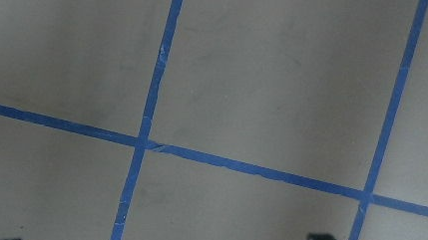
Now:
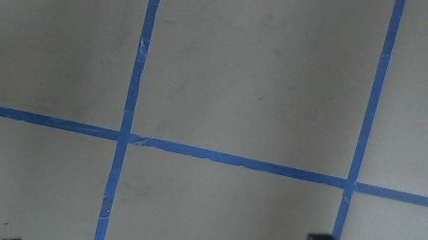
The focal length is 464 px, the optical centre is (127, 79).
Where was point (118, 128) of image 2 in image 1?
[136, 135]
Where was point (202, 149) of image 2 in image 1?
[219, 157]
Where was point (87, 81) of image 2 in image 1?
[106, 86]
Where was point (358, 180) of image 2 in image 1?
[374, 192]
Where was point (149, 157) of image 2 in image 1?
[166, 164]
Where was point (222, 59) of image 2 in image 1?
[242, 67]
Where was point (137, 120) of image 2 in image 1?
[155, 127]
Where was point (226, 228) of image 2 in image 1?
[242, 237]
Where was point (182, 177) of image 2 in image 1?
[198, 185]
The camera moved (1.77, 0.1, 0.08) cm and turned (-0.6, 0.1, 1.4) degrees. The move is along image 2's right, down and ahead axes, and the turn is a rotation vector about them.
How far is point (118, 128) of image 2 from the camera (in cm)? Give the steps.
Same point in image 1: (136, 135)
Lens distortion: small
With the camera's turn undone = (136, 135) rotated by (0.6, -0.1, -1.4) degrees = (136, 130)
Shift in x = 136 − 118 = 18 px
Pixels from centre = 136 − 127 = 9 px
Depth = (focal length × move right − pixels from centre × move ahead) / shift = (464 × 1.77 − 9 × 0.08) / 18 = (821.28 − 0.72) / 18 = 820.56 / 18 = 45.6 cm
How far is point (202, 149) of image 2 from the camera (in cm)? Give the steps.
Same point in image 1: (219, 157)
Lens distortion: small
With the camera's turn undone = (219, 157) rotated by (0.6, -0.1, -1.4) degrees = (220, 150)
Shift in x = 220 − 202 = 18 px
Pixels from centre = 220 − 127 = 93 px
Depth = (focal length × move right − pixels from centre × move ahead) / shift = (464 × 1.77 − 93 × 0.08) / 18 = (821.28 − 7.44) / 18 = 813.84 / 18 = 45.2 cm
